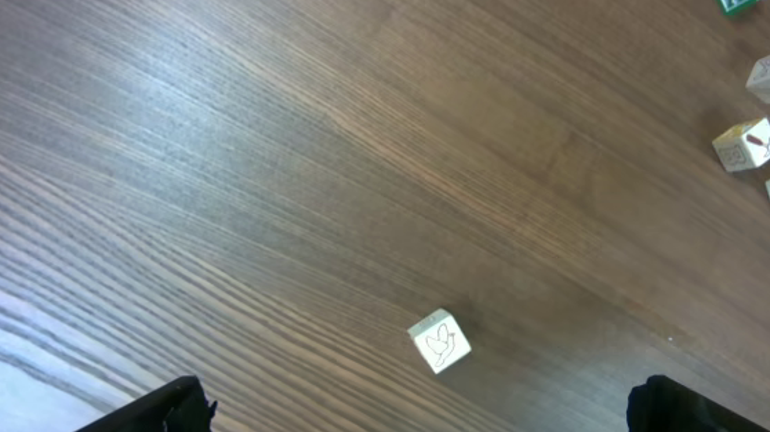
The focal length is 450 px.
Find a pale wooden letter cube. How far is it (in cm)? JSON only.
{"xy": [745, 145], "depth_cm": 35.5}
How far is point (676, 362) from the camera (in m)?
0.379
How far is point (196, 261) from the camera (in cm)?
29.5
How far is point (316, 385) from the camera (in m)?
0.313
